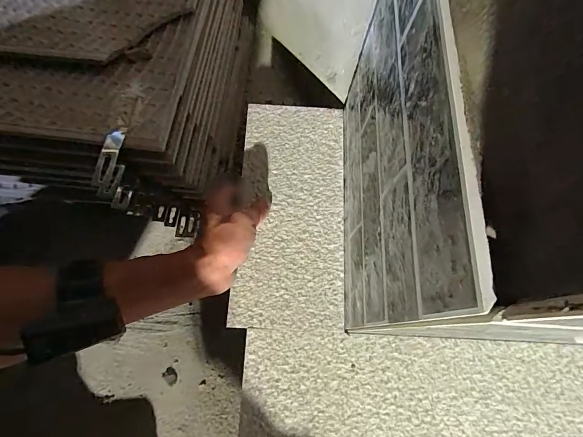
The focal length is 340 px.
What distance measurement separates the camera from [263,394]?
0.360 m

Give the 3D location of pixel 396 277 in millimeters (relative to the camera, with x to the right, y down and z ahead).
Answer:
(72, 41, 233)

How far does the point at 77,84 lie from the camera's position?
0.322 meters

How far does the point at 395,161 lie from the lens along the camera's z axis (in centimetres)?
25.0

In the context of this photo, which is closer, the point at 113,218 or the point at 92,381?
the point at 92,381

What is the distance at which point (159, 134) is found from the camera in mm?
310

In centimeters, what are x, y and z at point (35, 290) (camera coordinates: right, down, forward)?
(-22.3, 6.2, 29.5)

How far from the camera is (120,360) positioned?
0.458 metres

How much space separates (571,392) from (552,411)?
31mm

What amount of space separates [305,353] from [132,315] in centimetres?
18.5

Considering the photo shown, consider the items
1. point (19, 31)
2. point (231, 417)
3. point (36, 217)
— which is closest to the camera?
point (19, 31)

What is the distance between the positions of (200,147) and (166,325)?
256 millimetres

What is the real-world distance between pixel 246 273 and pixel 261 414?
14.8cm

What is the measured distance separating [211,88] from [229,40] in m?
0.133

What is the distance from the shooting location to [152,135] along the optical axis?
306 millimetres

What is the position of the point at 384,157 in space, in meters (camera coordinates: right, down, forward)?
(0.076, -0.050, 0.277)

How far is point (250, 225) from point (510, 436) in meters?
0.355

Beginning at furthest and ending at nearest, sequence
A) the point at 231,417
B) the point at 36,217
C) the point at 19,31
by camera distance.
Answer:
the point at 36,217, the point at 231,417, the point at 19,31

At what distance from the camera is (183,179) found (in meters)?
0.364

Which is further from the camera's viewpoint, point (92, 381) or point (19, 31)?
point (92, 381)

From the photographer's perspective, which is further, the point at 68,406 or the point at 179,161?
the point at 68,406

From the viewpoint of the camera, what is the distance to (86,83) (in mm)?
322

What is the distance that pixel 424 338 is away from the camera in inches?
15.09
